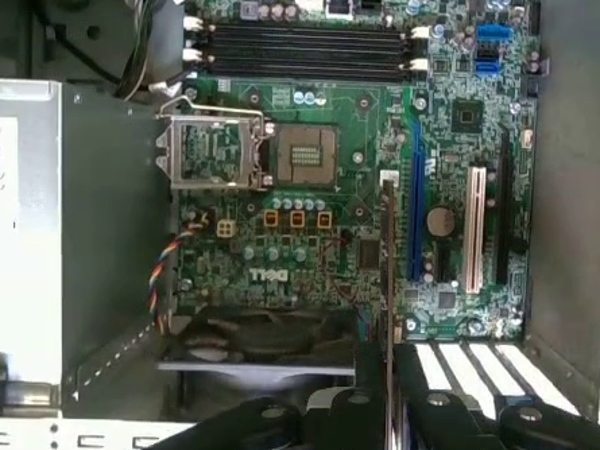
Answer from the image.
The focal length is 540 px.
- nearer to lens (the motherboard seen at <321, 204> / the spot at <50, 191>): spot at <50, 191>
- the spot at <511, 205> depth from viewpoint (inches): 14.1
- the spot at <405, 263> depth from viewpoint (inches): 14.6
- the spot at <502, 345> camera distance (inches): 14.5
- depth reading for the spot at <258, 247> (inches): 14.8
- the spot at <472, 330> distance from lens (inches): 14.7
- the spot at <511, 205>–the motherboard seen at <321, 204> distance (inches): 5.2
